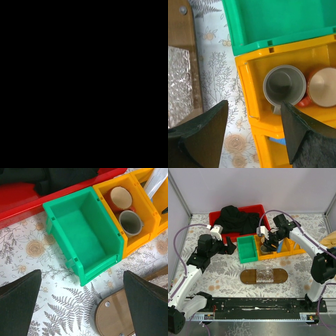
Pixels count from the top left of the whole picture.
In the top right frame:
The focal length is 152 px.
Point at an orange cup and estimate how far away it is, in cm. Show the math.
Pixel: (327, 86)
Edges: (322, 106), (323, 67)
Apparent span = √((323 − 322)² + (106 − 67)²) = 39 px
Real span ≈ 6.0 cm
Distance from the camera = focal length × real span / apparent span = 152 × 6.0 / 39 = 23.4 cm
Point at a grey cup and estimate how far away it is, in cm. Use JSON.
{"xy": [284, 85], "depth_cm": 27.5}
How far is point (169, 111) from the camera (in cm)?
18.4
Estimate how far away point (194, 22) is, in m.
0.269
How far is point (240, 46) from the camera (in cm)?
23.0
